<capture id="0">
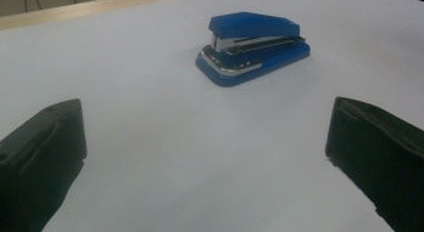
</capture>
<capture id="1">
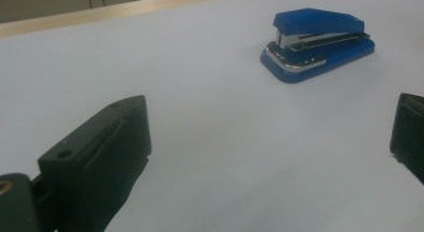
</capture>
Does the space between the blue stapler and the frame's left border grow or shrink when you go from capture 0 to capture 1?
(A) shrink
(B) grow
B

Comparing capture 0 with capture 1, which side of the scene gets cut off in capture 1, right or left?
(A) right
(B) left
A

